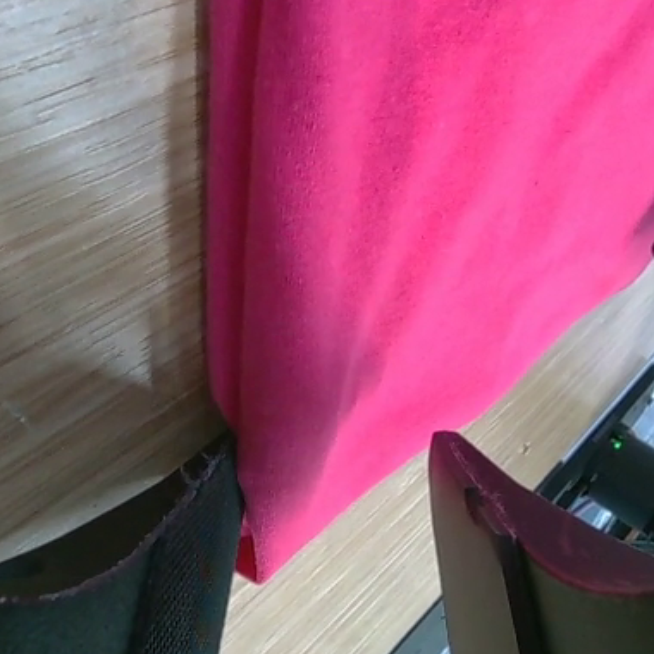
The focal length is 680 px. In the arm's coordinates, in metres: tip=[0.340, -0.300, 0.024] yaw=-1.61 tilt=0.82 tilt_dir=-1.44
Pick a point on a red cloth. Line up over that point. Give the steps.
Red cloth: pixel (463, 123)
Where the gripper would land: (337, 432)
Gap right in the image ≈ 0.035 m
Gap up in the image ≈ 0.059 m
Image right, in the arm's axes = (cos(yaw), sin(yaw)) = (cos(-1.61), sin(-1.61)) = (-0.039, -0.999)
Image up, in the arm's axes = (-sin(yaw), cos(yaw)) = (0.999, -0.039)
Move = gap right × image right + gap up × image up = 0.035 × (-0.039, -0.999) + 0.059 × (0.999, -0.039) = (0.058, -0.037) m
Goal = tip + move = (0.340, -0.300) + (0.058, -0.037) = (0.398, -0.337) m
Length of the move = √(0.058² + (-0.037)²) = 0.069 m
Lined up to begin with (within 0.02 m)? 0.069 ≥ 0.02, so no
